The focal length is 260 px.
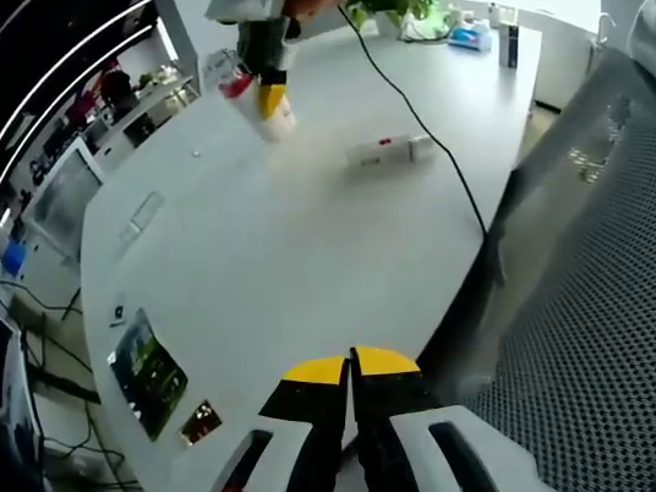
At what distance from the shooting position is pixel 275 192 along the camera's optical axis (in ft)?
1.139

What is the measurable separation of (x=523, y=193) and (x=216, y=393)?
0.393 meters

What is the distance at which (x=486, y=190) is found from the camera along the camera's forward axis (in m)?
0.257

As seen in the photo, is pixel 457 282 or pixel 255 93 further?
pixel 255 93

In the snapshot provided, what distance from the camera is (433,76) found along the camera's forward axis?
1.511ft

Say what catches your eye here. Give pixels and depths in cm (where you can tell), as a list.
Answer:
- white table (296, 255): 27.9 cm
- bottle (238, 77): 23.2 cm
- red label (384, 142): 30.3 cm
- black cable (444, 149)

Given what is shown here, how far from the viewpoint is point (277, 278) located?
269 mm

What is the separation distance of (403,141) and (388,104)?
174 millimetres

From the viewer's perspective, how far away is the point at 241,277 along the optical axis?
28.2 centimetres

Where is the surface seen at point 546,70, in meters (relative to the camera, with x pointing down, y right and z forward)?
(-1.418, 1.758, 1.160)

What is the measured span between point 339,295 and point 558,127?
304 mm

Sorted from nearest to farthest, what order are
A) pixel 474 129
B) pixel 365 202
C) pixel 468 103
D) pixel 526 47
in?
pixel 365 202 < pixel 474 129 < pixel 468 103 < pixel 526 47

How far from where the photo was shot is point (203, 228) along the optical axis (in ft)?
1.152

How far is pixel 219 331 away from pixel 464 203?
30.0 cm

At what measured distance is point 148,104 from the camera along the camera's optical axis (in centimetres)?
179.4

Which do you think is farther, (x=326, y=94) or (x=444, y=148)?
(x=326, y=94)

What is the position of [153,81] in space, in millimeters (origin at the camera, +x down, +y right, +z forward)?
(-2739, -3129, 3055)

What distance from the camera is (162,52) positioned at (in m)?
2.987
